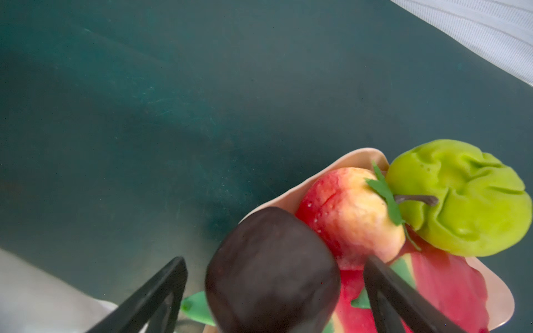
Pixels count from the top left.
Which of the green pear or the dark plum leaves more empty space between itself and the top of the image? the dark plum
In a mirror-image copy of this photo, is the dark plum to the left or right of the green pear? right
Horizontally in the camera view, the space between the dark plum and the green pear lies on which side of the dark plum, left or right? right
